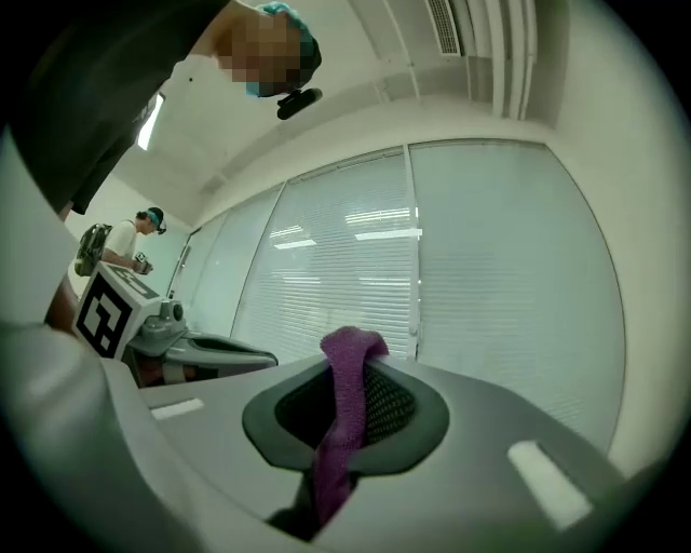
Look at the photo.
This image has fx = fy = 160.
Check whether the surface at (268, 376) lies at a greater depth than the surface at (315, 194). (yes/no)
No.
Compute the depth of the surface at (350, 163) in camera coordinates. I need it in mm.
1101 millimeters from the camera.
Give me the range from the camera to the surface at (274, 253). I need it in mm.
Depth: 1054 millimeters.
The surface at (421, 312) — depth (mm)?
Looks like 552 millimeters.
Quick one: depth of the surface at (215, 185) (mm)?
Estimated at 2780 millimeters.
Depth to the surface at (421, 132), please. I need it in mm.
It's about 890 millimeters away.
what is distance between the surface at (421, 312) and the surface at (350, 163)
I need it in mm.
Around 1139 millimeters.
